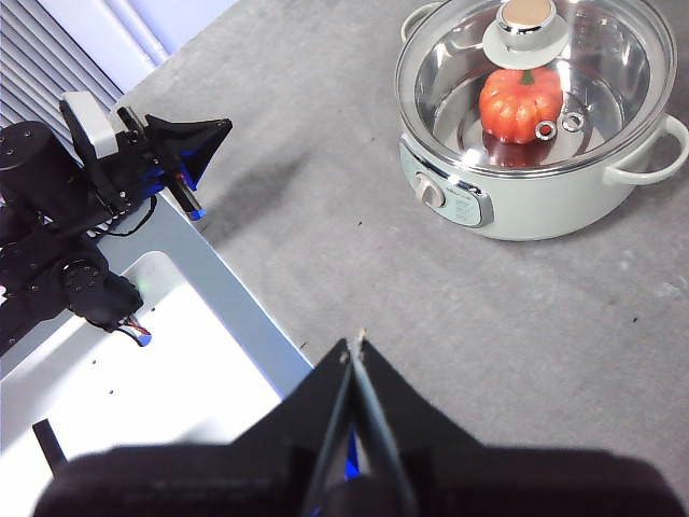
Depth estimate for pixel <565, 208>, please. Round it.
17 in.
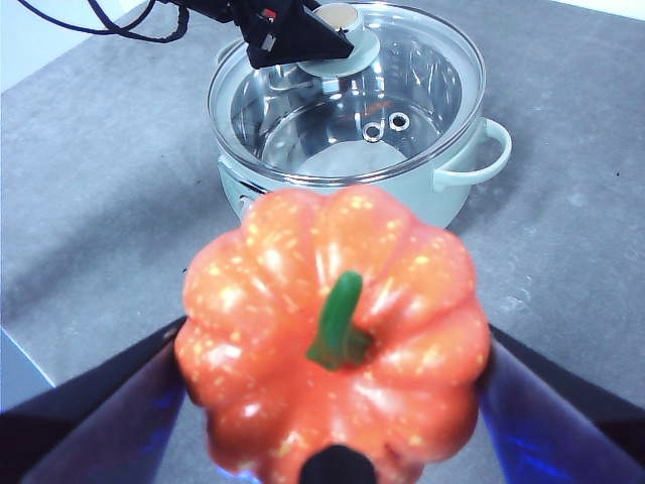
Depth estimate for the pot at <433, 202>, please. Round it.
15 in.
